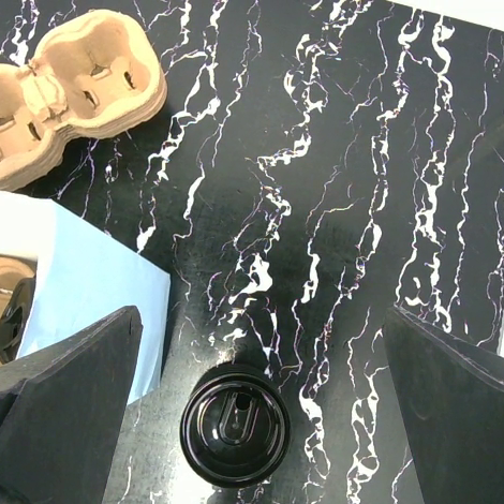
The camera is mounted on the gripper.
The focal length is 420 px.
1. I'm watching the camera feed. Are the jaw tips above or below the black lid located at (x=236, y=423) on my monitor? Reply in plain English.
In the shot, the jaw tips are above the black lid located at (x=236, y=423).
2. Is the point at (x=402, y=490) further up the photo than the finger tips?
No.
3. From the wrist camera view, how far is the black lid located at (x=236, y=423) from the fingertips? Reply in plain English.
The gap from the gripper tips to the black lid located at (x=236, y=423) is around 0.232 m.
